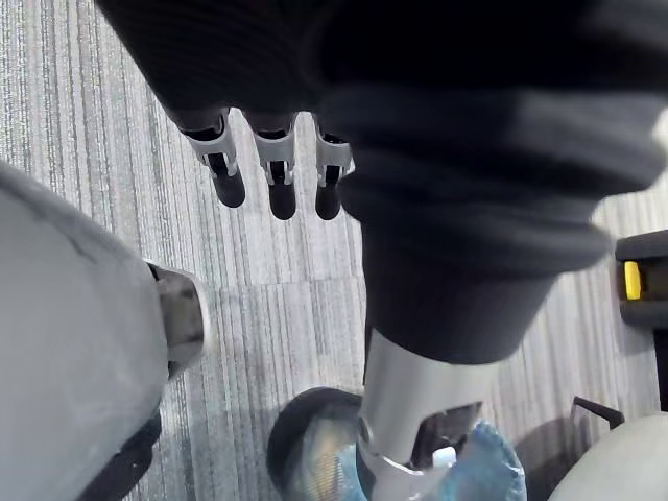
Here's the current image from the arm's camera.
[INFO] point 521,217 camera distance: 6 cm
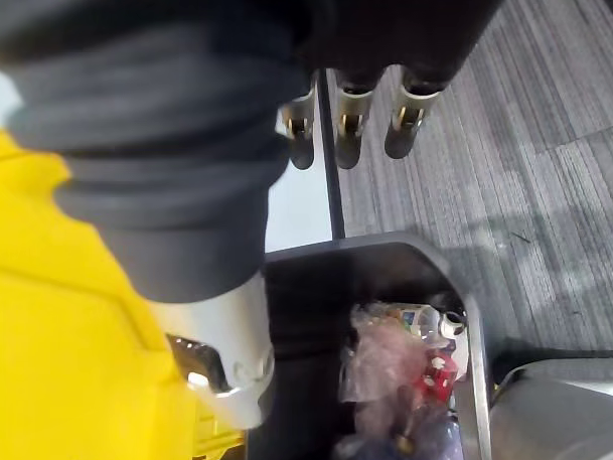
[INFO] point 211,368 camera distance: 6 cm
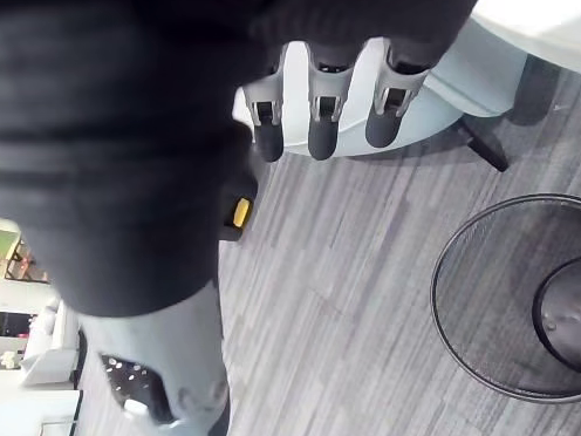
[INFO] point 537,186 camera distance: 67 cm
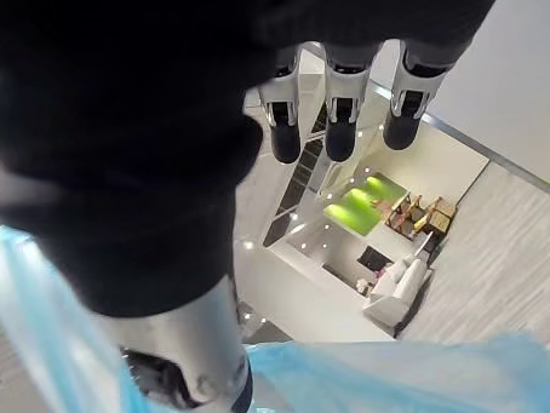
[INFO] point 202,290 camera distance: 6 cm
